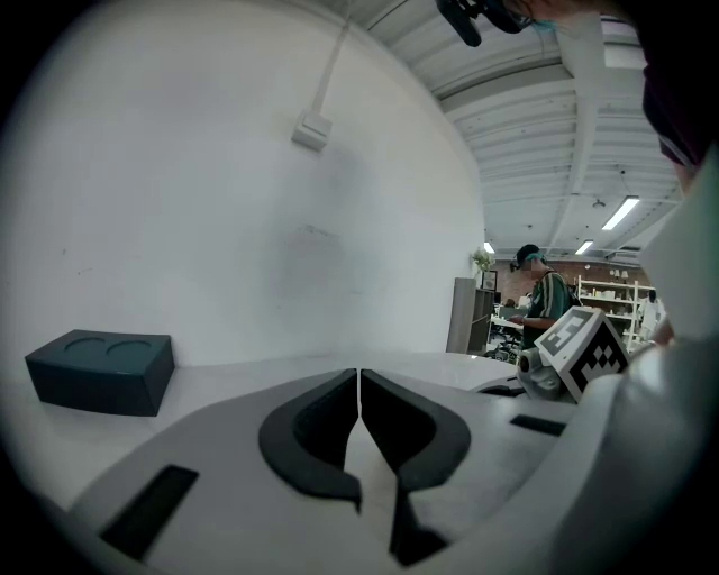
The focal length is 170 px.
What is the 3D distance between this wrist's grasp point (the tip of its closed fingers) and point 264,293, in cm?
30.3

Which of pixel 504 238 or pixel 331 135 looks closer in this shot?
pixel 331 135

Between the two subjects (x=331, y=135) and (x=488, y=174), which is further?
(x=488, y=174)

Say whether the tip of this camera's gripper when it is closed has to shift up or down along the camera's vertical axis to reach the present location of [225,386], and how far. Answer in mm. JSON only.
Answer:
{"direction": "down", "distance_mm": 117}

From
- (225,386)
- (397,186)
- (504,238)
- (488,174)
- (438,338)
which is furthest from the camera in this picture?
(504,238)

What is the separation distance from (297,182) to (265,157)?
0.299 feet

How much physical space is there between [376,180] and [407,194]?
166 millimetres

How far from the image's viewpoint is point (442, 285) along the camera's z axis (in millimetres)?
844

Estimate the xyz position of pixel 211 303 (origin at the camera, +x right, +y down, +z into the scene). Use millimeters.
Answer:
(-278, 28, 264)

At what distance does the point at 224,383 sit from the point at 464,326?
3.628 feet

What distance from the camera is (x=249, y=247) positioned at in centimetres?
30.2

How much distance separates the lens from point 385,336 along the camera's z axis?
584mm

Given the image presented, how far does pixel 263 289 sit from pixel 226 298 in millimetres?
76

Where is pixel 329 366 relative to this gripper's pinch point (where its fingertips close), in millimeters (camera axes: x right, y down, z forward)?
(-74, 127, 262)

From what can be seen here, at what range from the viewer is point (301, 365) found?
14.05 inches

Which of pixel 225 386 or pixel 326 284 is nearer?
pixel 225 386

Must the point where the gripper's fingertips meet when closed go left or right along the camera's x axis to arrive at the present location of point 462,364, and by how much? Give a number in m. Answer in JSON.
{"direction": "right", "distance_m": 0.283}

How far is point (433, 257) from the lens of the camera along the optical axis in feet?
2.478

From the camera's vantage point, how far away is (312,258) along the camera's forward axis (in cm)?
39.2

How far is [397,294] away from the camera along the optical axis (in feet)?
1.975

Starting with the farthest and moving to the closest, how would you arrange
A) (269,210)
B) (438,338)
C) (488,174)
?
(488,174) → (438,338) → (269,210)

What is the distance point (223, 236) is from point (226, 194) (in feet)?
0.276

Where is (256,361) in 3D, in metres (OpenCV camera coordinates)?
(-0.224, 0.160, 0.328)

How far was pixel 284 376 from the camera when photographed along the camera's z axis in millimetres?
301

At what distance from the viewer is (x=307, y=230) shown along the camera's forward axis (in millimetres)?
376

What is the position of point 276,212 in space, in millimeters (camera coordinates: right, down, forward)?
(-174, -164, 327)

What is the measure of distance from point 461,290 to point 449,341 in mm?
330
